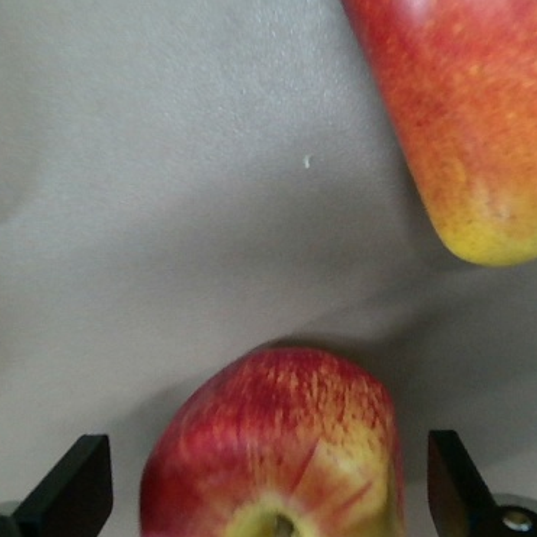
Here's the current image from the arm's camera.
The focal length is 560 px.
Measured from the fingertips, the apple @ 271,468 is 3.9 cm away.
